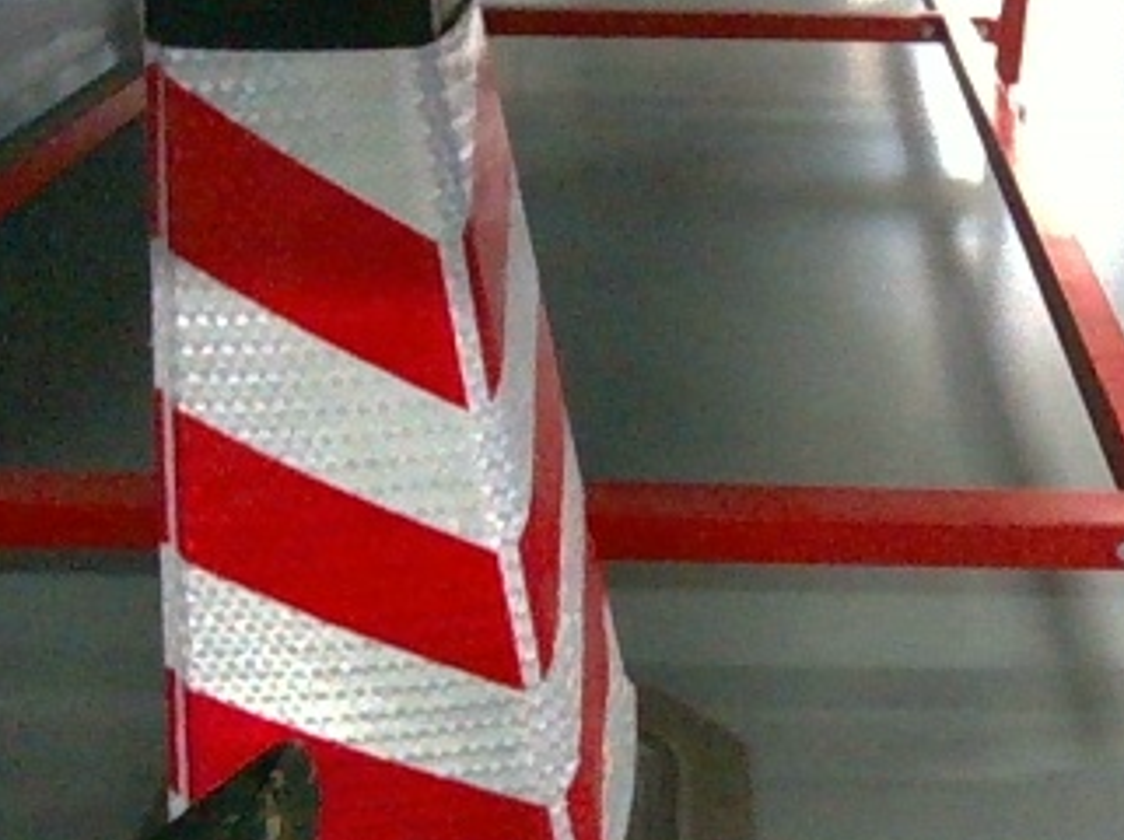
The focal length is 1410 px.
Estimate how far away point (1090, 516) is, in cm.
93.3
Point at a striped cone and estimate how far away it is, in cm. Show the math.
Location: (383, 582)
Opposite edges: (156, 290), (534, 272)
Apparent size = √((534 − 156)² + (290 − 272)²) = 378 px
True size ≈ 15.9 cm
Depth = focal length × true size ÷ apparent size = 1410 × 15.9 ÷ 378 = 59.3 cm
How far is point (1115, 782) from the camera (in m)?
0.93
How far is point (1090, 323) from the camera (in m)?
1.21
